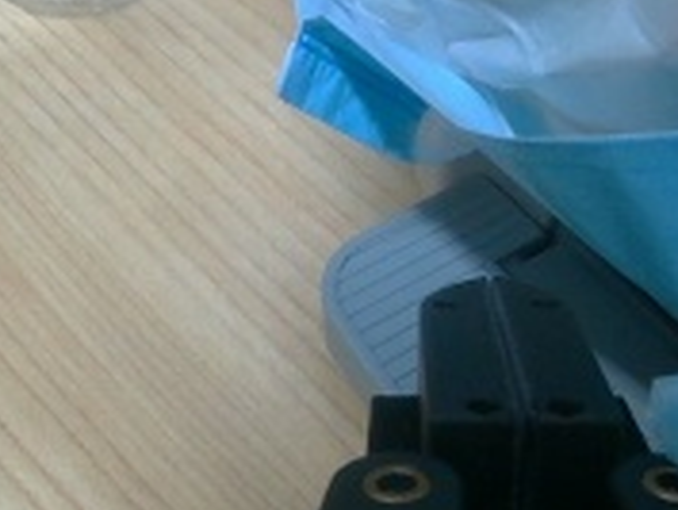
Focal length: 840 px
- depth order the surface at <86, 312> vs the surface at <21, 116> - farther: The surface at <21, 116>.
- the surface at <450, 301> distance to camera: 99 millimetres.
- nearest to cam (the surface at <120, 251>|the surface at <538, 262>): The surface at <538, 262>.
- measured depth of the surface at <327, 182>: 175 millimetres.
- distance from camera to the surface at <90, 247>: 165 millimetres.
